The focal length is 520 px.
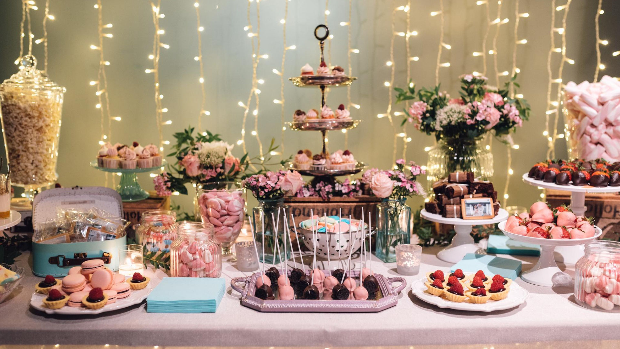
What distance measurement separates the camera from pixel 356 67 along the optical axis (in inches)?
130

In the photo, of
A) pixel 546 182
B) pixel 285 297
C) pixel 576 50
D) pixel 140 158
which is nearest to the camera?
pixel 285 297

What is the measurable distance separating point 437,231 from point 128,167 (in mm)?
1580

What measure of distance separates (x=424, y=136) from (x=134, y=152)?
5.90 feet

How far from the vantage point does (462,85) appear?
10.5ft

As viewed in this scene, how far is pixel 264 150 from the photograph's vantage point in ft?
11.0

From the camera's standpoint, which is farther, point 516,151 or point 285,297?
point 516,151

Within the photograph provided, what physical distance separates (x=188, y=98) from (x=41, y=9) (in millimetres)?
1025

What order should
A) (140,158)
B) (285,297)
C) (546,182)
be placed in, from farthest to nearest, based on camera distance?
1. (140,158)
2. (546,182)
3. (285,297)

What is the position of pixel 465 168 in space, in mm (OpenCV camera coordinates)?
(780, -30, 2604)

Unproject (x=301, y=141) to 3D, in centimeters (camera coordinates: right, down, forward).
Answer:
(-6, -22, 336)

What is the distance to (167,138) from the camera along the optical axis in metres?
3.34

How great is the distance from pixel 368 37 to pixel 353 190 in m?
1.23

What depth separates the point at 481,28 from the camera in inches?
128

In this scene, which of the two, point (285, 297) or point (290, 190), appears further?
point (290, 190)

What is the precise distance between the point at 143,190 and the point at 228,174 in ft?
1.77

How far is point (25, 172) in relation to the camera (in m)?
2.53

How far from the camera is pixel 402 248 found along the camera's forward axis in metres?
2.03

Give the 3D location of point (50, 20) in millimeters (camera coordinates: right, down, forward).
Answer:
(-1592, -943, 3197)

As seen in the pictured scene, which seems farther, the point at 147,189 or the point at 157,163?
the point at 147,189

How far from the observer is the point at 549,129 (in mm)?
3295

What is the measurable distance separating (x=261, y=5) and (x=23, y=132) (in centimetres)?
155

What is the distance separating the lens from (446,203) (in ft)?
7.09
